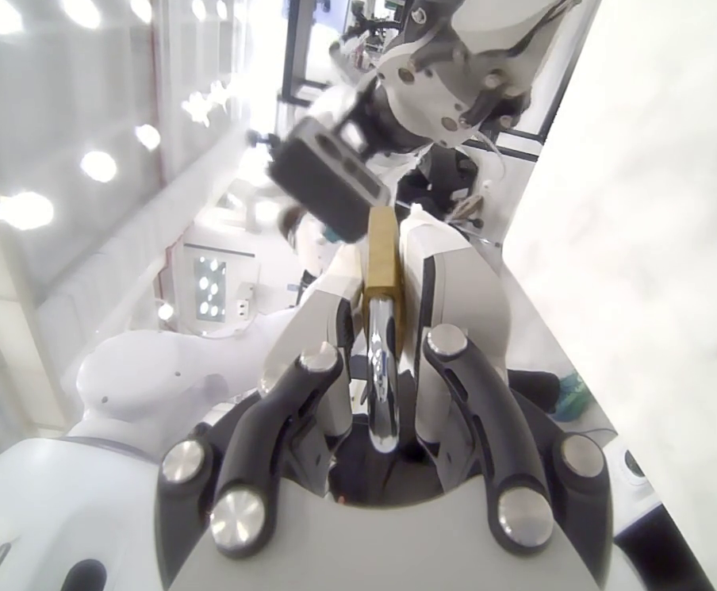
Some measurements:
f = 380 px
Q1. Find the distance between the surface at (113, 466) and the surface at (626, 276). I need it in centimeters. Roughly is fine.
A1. 48

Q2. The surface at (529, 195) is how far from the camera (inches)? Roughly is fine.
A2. 22

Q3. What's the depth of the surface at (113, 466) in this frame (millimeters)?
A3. 322

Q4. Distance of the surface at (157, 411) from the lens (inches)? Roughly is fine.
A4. 17

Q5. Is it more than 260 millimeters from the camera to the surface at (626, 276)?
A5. yes

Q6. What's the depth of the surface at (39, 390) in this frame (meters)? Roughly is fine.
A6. 3.91

